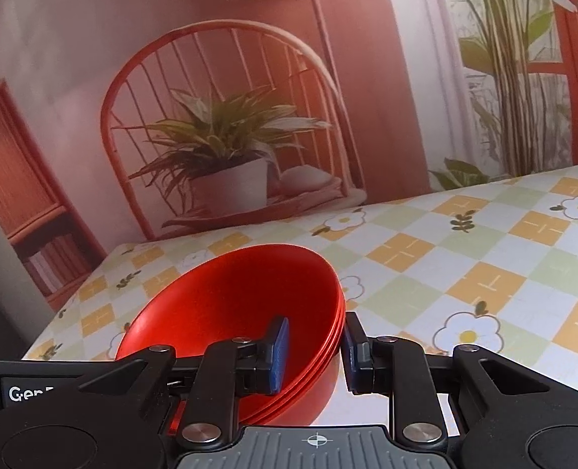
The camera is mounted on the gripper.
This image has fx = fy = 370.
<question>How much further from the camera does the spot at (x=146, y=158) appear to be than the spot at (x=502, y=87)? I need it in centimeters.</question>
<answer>11.1 cm</answer>
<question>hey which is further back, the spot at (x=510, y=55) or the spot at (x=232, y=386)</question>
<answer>the spot at (x=510, y=55)</answer>
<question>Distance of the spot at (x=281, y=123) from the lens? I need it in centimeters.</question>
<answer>58.6 cm</answer>
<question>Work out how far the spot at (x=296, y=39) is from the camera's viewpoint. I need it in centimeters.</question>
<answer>50.4 cm</answer>
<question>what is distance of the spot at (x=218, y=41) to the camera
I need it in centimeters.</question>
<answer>50.4 cm</answer>
